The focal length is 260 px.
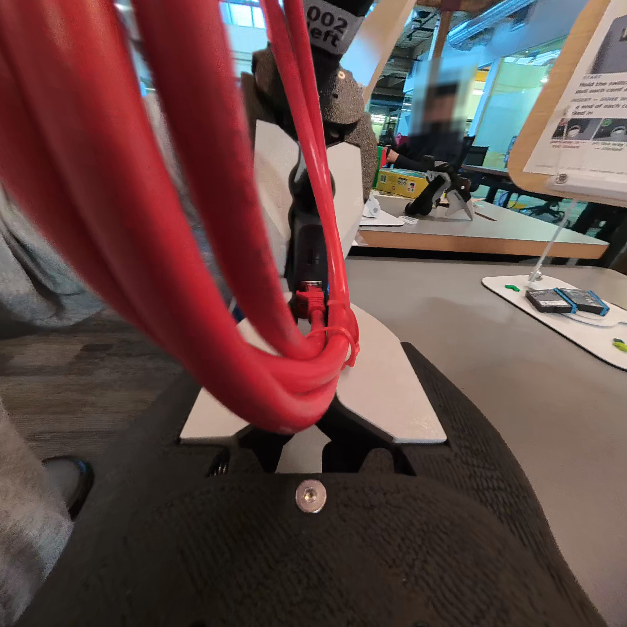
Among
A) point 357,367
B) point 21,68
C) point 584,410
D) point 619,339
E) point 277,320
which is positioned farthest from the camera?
point 619,339

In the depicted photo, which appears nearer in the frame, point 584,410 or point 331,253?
point 331,253

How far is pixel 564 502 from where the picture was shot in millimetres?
174

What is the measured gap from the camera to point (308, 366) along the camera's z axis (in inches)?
2.41

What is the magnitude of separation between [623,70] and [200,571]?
55.5 cm

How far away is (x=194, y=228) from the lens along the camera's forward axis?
0.723 ft

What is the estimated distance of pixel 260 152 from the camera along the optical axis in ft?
0.493

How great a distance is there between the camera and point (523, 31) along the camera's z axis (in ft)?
13.390

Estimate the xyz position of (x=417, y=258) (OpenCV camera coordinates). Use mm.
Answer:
(208, -111, 529)

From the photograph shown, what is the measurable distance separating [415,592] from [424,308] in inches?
14.16

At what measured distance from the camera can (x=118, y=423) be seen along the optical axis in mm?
938

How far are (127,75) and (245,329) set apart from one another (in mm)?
77

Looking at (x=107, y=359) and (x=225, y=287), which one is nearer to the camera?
(x=225, y=287)

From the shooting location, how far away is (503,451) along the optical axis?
6.1cm

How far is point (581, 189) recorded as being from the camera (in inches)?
12.73

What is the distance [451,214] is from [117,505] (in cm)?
74.1

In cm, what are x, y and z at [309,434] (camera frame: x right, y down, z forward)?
(-0.3, 9.2, 19.9)
